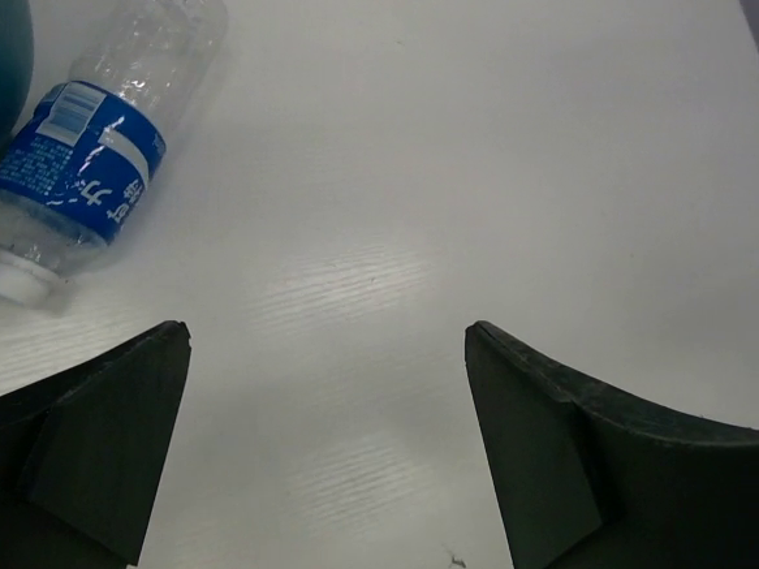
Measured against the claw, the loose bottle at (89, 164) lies left.
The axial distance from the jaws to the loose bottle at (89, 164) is 11.9 cm.
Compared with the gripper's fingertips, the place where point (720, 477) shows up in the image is lower.
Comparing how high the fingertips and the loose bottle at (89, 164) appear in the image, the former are lower.
